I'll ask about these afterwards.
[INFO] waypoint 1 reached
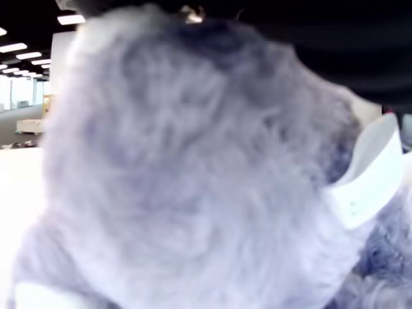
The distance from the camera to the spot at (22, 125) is 4.29 meters.
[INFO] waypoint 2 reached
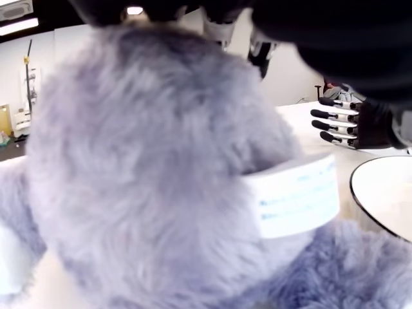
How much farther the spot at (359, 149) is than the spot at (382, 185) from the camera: 0.13 meters.
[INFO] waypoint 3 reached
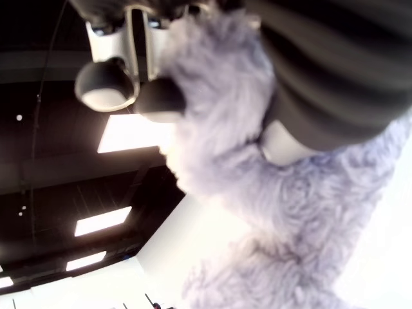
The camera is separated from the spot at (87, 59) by 2.61 meters.
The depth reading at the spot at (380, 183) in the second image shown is 0.19 meters.
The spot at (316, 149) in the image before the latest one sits 0.34 meters from the camera.
